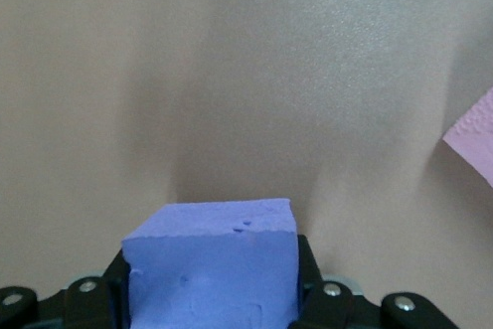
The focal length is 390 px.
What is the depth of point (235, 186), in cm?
19.6
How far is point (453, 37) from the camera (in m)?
0.19
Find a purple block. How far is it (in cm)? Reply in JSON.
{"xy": [215, 263], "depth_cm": 12.3}
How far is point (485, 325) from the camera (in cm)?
18.1
